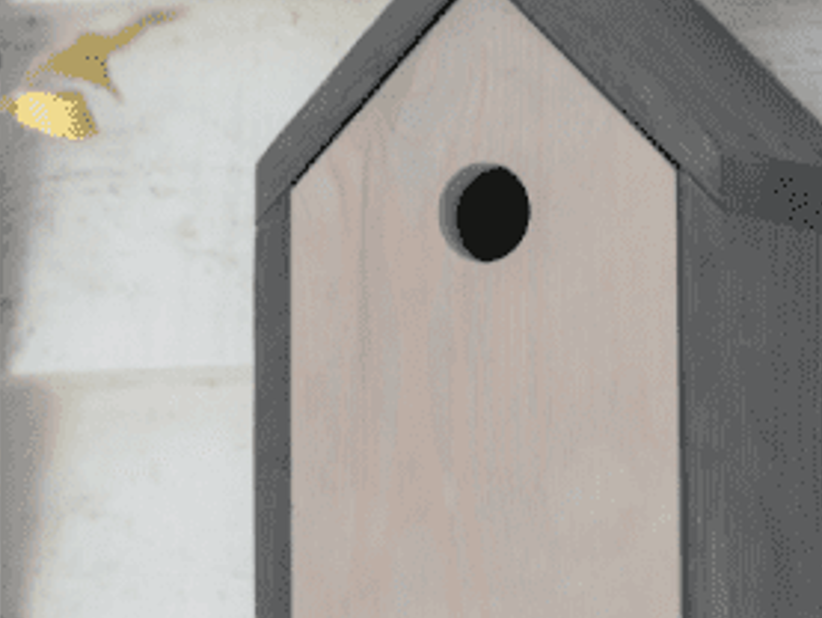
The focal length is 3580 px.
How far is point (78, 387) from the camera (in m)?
1.238
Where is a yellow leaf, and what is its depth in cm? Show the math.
Location: (99, 51)
Opposite edges: (40, 72), (170, 13)
Apparent span = sqrt((170 - 40)^2 + (72 - 13)^2) = 143 px
True span: about 4.9 cm
Distance from the camera = focal length * true span / apparent span = 3580 * 4.9 / 143 = 122.7 cm
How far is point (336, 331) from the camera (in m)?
1.071
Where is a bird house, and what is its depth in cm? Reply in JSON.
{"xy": [565, 369], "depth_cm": 104.5}
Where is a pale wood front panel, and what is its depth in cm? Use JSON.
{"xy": [488, 381], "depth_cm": 105.1}
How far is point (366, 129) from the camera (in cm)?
107.3
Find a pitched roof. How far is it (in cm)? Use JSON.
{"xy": [618, 57], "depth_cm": 105.0}
